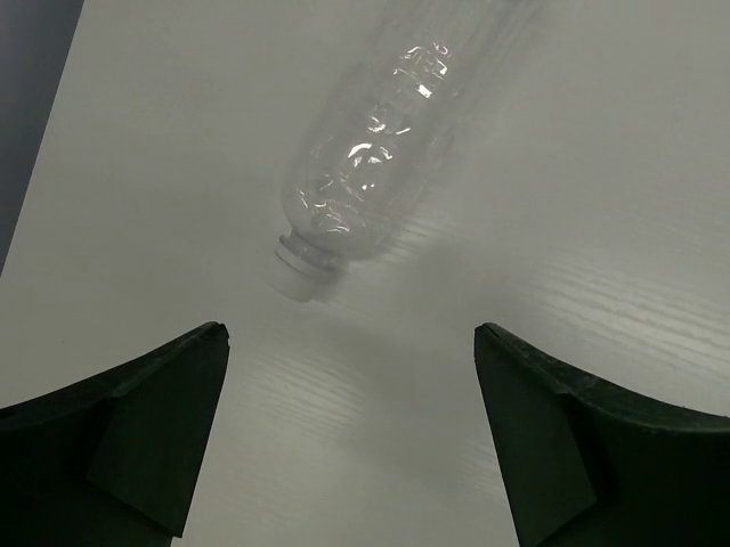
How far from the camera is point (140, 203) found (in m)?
0.277

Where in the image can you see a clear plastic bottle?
(365, 171)

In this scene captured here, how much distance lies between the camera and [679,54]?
24.3cm

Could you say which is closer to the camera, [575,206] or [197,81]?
[575,206]

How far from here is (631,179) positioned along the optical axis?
0.807 feet

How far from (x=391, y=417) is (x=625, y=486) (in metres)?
0.208

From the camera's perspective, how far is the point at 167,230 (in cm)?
27.5

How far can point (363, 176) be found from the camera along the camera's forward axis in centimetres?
25.6

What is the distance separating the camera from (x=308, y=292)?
266 millimetres

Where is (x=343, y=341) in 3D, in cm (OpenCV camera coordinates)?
(-1.4, 3.6, 26.5)

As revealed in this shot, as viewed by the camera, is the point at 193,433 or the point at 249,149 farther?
the point at 249,149

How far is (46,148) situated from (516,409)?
1.052 ft

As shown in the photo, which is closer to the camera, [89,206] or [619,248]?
[619,248]

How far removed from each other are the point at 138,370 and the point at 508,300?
20.3 centimetres

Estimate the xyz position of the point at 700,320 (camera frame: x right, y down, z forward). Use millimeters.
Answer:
(183, 23, 243)

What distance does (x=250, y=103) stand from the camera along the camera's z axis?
10.55 inches

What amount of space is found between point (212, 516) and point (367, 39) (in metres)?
0.302

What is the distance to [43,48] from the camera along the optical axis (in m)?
0.289
